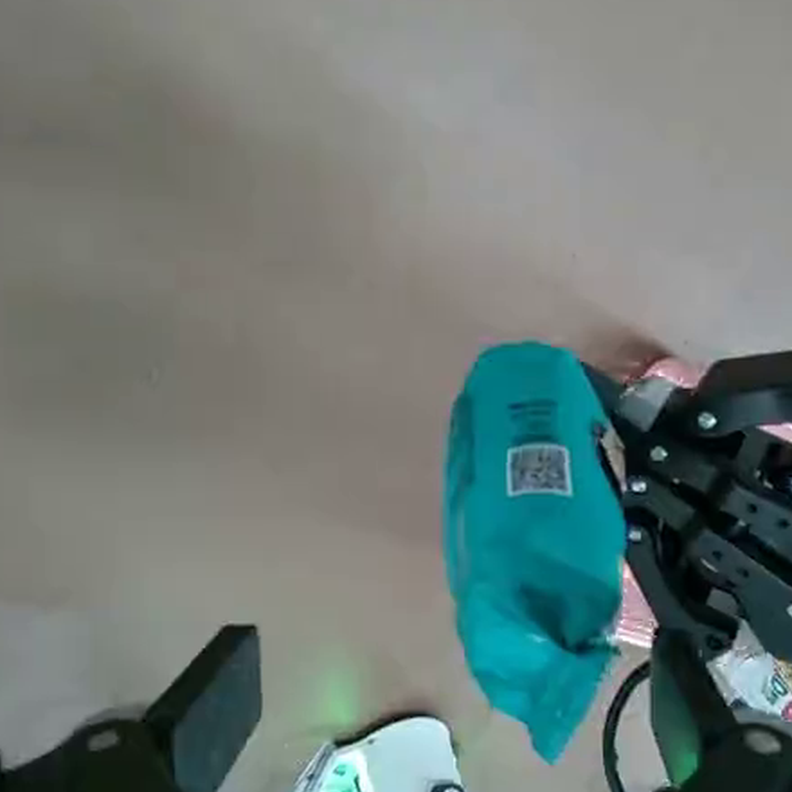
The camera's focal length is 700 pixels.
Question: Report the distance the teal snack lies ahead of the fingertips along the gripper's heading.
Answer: Looking down the gripper's axis, the fingertips are behind the teal snack by 0.6cm.

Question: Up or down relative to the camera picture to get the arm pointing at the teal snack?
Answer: Seen from the hand camera, aiming at the teal snack calls for a shift up.

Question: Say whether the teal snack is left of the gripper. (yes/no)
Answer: no

